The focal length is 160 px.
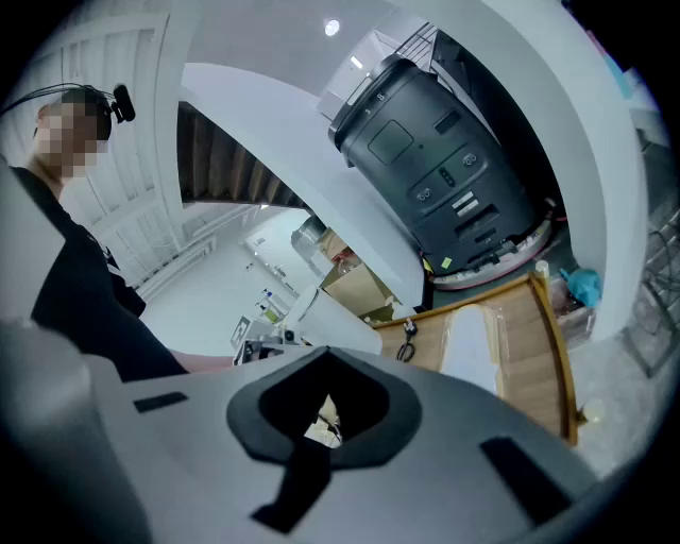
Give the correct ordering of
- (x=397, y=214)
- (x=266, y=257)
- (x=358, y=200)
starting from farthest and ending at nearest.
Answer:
(x=266, y=257), (x=358, y=200), (x=397, y=214)

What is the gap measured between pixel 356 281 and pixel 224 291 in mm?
2490

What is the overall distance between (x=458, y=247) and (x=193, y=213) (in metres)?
2.83

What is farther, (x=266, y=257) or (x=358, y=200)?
(x=266, y=257)

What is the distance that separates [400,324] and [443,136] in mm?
675

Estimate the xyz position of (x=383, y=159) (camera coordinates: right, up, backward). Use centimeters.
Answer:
(19.0, 45.8, -56.8)

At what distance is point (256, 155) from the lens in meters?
0.66

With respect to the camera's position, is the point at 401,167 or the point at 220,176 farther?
the point at 220,176

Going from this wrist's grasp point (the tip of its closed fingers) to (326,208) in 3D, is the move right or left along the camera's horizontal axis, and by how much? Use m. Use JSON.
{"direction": "left", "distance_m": 0.038}

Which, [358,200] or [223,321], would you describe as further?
[223,321]

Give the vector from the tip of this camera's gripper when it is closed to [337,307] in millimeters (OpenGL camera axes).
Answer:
(8, -41, -305)

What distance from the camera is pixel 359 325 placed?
1.395 ft

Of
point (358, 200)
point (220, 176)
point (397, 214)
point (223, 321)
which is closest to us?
point (397, 214)

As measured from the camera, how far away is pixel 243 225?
2.85 meters

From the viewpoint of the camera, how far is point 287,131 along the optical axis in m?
0.80

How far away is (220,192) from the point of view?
5.677 feet

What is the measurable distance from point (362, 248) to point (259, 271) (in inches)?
98.58

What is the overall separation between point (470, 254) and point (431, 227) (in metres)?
0.22

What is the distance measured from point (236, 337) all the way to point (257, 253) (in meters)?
2.85

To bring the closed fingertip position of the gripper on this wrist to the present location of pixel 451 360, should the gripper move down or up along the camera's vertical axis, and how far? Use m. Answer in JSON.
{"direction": "down", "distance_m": 0.104}

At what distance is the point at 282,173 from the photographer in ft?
2.22

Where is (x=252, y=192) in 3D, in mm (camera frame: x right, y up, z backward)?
(-1220, 1139, -2034)

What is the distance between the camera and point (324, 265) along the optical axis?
1552mm

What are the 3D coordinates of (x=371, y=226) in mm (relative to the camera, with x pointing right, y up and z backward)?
(178, 230, -801)

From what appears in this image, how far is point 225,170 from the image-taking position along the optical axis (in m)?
1.58

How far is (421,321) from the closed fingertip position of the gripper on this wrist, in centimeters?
36.3

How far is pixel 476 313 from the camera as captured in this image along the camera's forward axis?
0.816 ft
